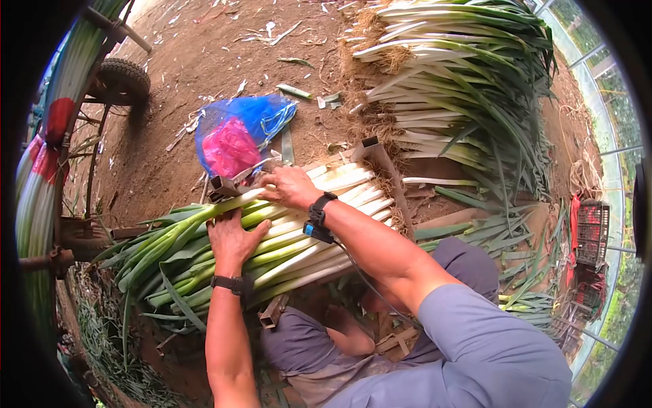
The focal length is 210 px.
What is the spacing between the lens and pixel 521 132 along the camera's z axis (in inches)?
19.37

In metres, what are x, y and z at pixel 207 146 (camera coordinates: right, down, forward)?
(-0.499, -0.255, 0.692)

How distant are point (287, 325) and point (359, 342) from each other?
300 millimetres

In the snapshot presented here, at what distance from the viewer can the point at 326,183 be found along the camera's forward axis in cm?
54.2

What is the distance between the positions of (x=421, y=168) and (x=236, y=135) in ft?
2.337

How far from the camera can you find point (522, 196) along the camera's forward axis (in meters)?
0.689

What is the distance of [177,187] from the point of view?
0.735m

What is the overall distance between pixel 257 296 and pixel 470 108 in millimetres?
873

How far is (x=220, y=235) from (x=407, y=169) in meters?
0.638

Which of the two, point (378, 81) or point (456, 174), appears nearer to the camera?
point (378, 81)

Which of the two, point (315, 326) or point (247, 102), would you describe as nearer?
point (315, 326)

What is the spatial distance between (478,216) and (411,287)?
26.41 inches

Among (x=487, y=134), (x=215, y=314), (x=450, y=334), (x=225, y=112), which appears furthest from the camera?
(x=225, y=112)

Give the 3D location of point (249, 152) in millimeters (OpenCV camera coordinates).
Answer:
(-316, -221, 728)

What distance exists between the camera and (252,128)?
71.1 cm

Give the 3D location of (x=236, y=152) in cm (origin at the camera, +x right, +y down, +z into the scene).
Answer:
(-36.6, -22.1, 70.6)

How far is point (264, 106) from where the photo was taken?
0.714 m

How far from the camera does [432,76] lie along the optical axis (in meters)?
0.540

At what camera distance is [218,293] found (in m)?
0.325

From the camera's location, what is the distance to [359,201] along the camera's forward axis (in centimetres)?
49.7

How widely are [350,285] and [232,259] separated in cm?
47.8

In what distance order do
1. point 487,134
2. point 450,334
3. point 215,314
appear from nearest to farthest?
1. point 450,334
2. point 215,314
3. point 487,134
